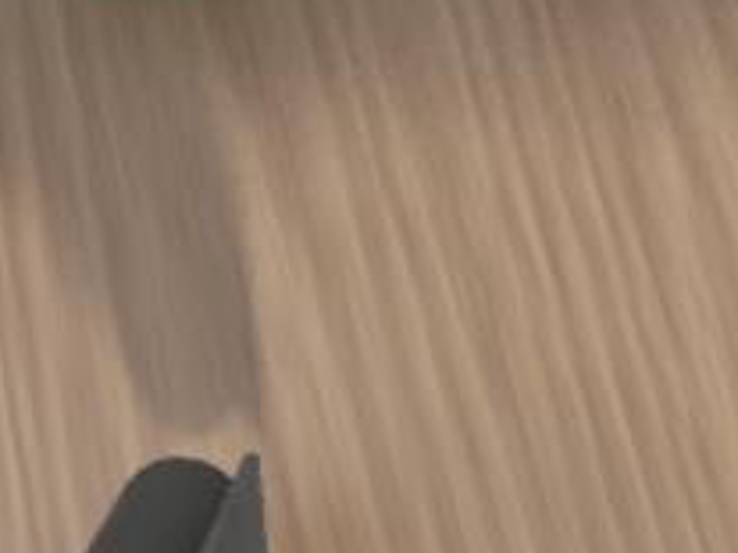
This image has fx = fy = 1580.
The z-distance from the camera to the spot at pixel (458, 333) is 16.0 cm.
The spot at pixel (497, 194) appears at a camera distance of 16.5 cm.
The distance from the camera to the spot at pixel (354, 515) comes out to 15.6 cm.
